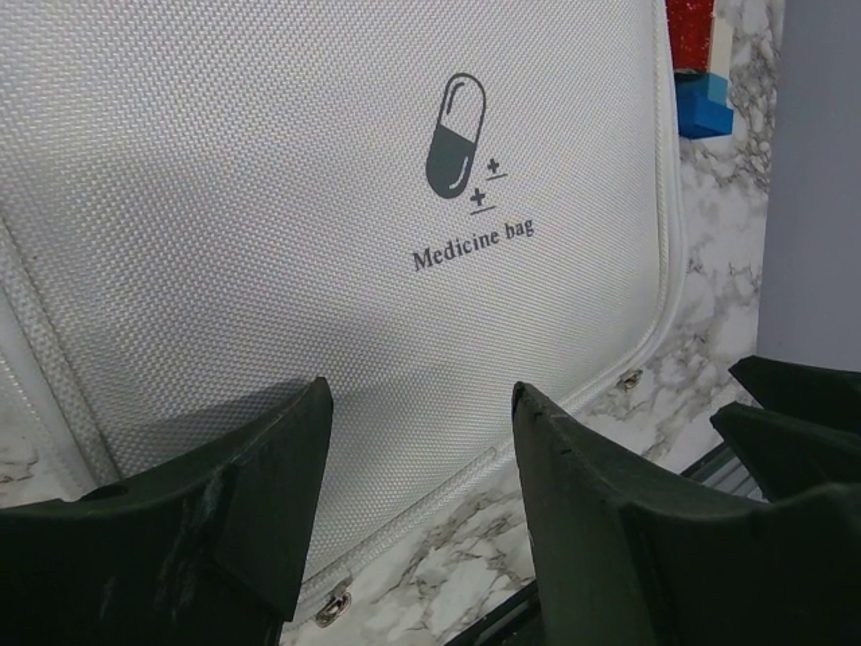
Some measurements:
the small pill logo at (459,121) max extent (millimeters): 39
depth to the small pill logo at (459,121) (millimeters): 165
